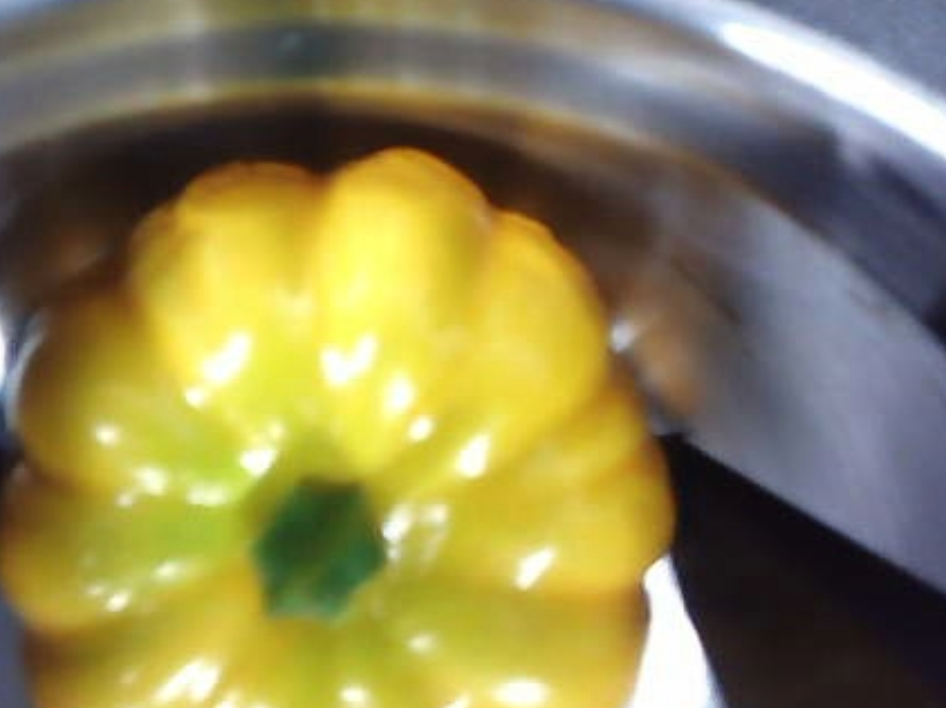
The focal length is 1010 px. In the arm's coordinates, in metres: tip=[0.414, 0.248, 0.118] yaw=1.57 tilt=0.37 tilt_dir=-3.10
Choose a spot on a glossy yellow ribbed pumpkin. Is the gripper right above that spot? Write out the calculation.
Glossy yellow ribbed pumpkin: pixel (332, 574)
Going straight down, the gripper lands at: (337, 474)
Offset right in the image ≈ 0.000 m
Offset up in the image ≈ -0.001 m
Image right, in the arm's axes = (cos(yaw), sin(yaw)) = (cos(1.57), sin(1.57)) = (0.001, 1.000)
Image up, in the arm's axes = (-sin(yaw), cos(yaw)) = (-1.000, 0.001)
Move = offset right · image right + offset up · image up = 0.000 · (0.001, 1.000) + (-0.001) · (-1.000, 0.001) = (0.001, 0.000) m
Goal = tip + move = (0.414, 0.248) + (0.001, 0.000) = (0.415, 0.248) m
Distance to move = √(0.001² + 0.000²) = 0.001 m
Lined up (within 0.02 m)? 0.001 < 0.02, so yes
